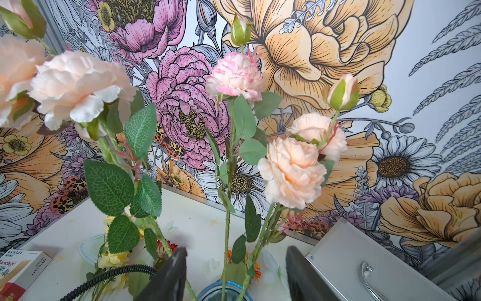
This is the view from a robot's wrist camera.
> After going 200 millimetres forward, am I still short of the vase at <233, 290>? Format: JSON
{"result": false}
